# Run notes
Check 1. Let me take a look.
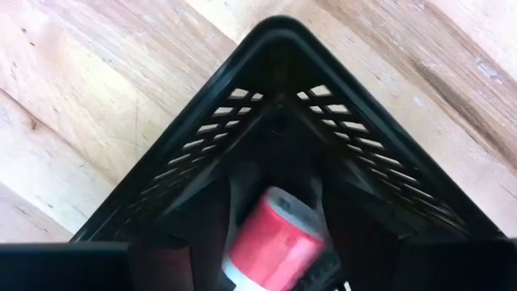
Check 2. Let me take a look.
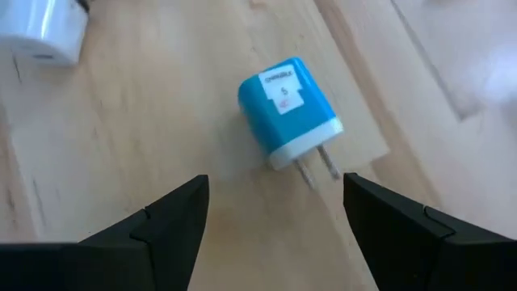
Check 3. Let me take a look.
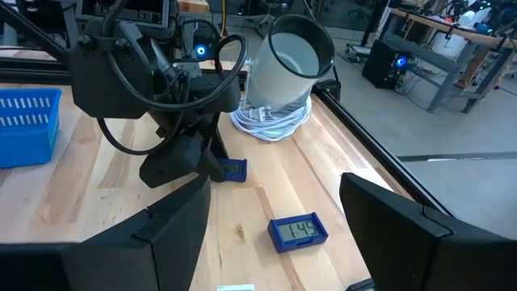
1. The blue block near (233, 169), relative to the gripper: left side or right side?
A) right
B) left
B) left
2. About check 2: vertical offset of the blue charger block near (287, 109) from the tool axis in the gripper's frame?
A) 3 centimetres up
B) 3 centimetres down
A) 3 centimetres up
